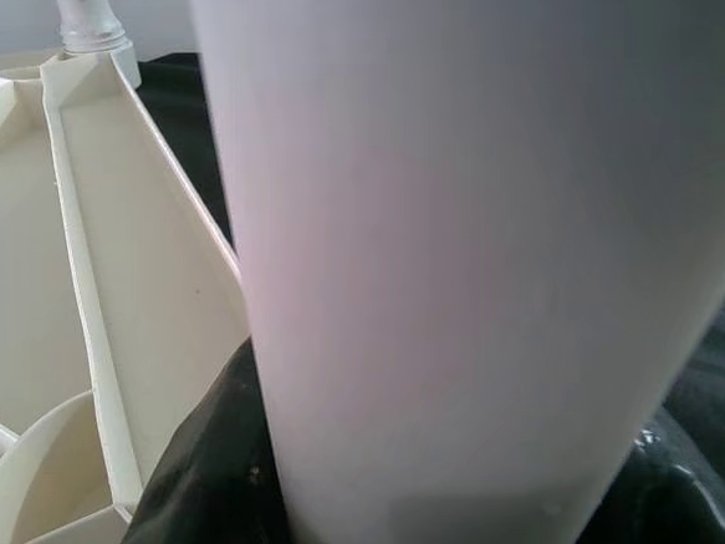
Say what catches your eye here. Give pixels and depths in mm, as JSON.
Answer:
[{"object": "leg", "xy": [461, 259], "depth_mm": 50}]

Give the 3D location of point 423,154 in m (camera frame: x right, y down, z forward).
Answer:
(0.006, -0.011, 0.046)

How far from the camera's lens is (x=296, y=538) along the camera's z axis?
0.063 m

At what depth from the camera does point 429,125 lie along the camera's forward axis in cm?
4.5

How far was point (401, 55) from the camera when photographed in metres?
0.043

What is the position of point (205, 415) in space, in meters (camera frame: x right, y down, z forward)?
(-0.020, 0.018, 0.063)

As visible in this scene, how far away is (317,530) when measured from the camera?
0.197 ft

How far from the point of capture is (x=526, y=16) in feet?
0.133

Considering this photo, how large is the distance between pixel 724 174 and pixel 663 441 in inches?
1.26

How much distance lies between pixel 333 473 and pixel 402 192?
3.2 cm

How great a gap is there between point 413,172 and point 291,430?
0.032 m

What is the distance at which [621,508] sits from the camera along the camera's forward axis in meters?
0.058

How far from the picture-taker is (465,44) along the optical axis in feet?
0.138

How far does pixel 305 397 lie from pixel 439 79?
0.035m

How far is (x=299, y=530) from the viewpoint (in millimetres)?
62
